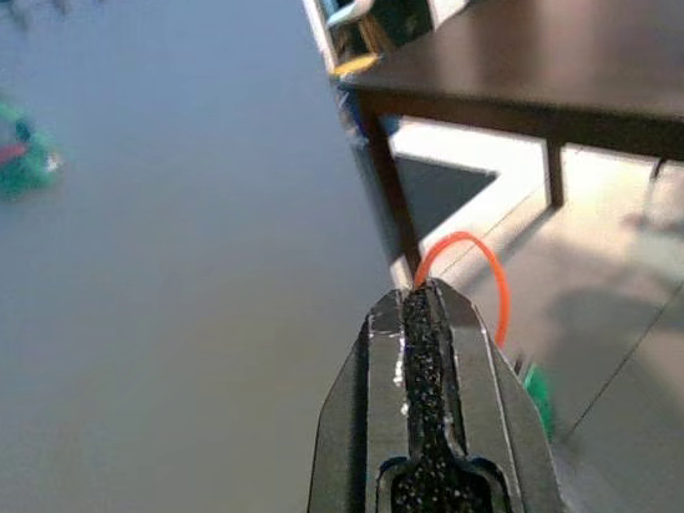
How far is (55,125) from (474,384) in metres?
0.55

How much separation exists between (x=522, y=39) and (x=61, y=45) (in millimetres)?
715

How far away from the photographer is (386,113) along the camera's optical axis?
87.2cm

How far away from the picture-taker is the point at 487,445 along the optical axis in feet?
0.22

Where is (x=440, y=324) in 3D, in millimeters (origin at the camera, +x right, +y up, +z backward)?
(17, -11, -86)

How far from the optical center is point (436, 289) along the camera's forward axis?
3.70 inches

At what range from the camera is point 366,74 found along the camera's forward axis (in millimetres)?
908

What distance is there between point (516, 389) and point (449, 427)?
0.053 feet

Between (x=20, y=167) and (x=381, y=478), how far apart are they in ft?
1.79

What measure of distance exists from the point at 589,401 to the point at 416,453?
103.9 centimetres

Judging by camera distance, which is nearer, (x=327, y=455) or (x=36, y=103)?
(x=327, y=455)

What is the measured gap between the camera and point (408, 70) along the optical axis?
0.87m

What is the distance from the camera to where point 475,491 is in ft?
0.21

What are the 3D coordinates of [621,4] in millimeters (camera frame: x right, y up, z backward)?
(503, 455, -876)

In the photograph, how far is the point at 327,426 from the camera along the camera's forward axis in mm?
73

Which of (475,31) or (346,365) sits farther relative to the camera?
(475,31)

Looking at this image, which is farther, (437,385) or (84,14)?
(84,14)

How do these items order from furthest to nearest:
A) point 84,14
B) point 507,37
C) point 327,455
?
1. point 507,37
2. point 84,14
3. point 327,455

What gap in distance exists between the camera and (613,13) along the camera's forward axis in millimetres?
850

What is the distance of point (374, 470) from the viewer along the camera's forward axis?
0.06 m

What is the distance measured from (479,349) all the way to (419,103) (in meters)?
0.79

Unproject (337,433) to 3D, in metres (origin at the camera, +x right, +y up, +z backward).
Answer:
(-0.001, -0.025, -0.071)

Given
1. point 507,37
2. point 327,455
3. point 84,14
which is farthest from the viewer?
point 507,37
